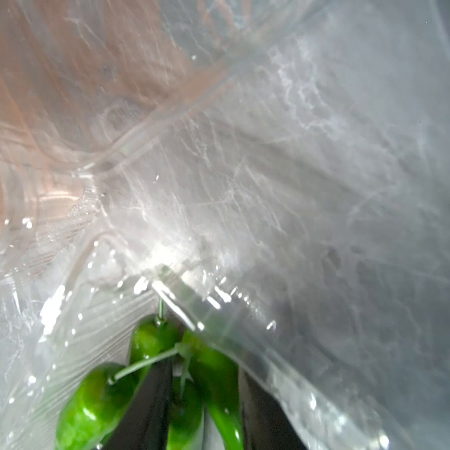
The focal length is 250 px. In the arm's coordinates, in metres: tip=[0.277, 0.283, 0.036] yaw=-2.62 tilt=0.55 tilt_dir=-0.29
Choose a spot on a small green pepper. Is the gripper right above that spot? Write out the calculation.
Small green pepper: pixel (92, 413)
Where the gripper would land: (225, 334)
Error right in the image ≈ -0.045 m
Error up in the image ≈ -0.024 m
Image right, in the arm's axes = (cos(yaw), sin(yaw)) = (cos(-2.62), sin(-2.62)) = (-0.867, -0.498)
Image up, in the arm's axes = (-sin(yaw), cos(yaw)) = (0.498, -0.867)
Move = error right · image right + error up · image up = -0.045 · (-0.867, -0.498) + (-0.024) · (0.498, -0.867) = (0.027, 0.043) m
New position = tip + move = (0.277, 0.283) + (0.027, 0.043) = (0.304, 0.326) m
Distance to move = √(0.027² + 0.043²) = 0.051 m
Lined up (within 0.02 m)? 0.051 ≥ 0.02, so no
